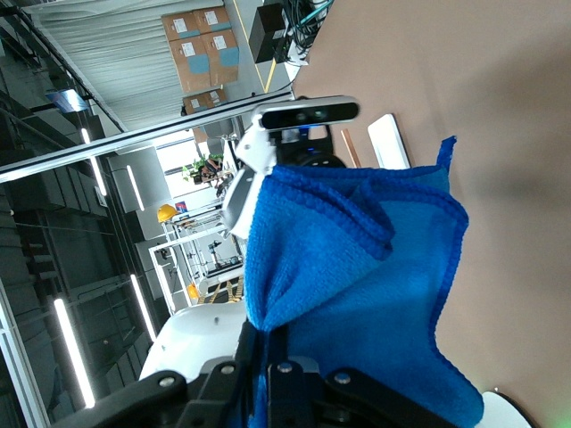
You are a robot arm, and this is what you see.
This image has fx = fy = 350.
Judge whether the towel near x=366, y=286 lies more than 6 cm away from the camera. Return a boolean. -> true
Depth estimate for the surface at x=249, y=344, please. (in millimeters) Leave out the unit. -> 137
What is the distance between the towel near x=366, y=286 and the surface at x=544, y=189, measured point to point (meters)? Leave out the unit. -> 0.452
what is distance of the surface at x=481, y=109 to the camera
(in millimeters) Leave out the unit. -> 524
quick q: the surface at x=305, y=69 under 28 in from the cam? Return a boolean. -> false
